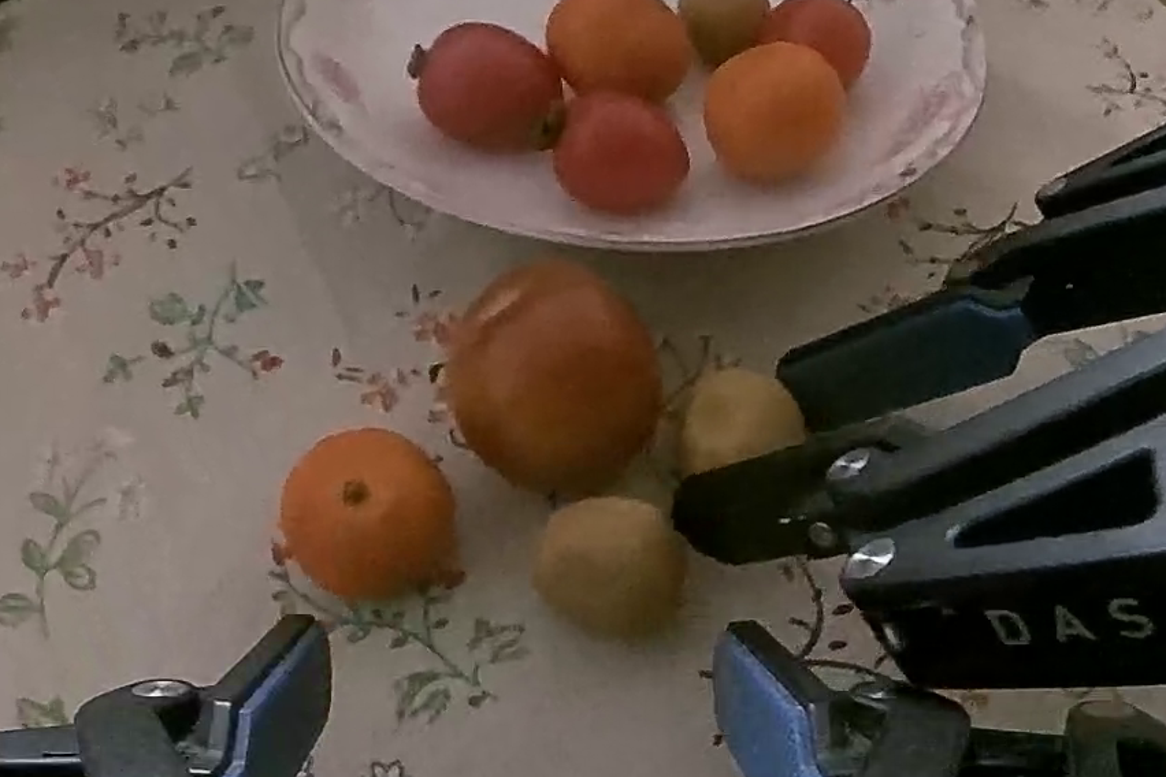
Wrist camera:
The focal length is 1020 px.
[INFO] mandarin position in the image: (x=367, y=509)
[INFO] camera depth of the large red-brown fruit near (x=553, y=372): 18.4 centimeters
